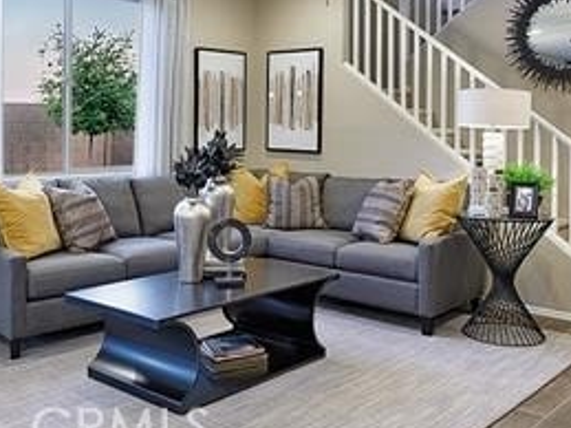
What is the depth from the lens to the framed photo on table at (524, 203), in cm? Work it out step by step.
Edge pixels: (505, 198), (542, 198)
Physical size across the view ≈ 23.6 cm
Size in pixels = 542 - 505 = 37 px
Focal length ≈ 690 px
Distance = focal length × physical size / size in pixels = 690 × 23.6 / 37 = 440.1 cm
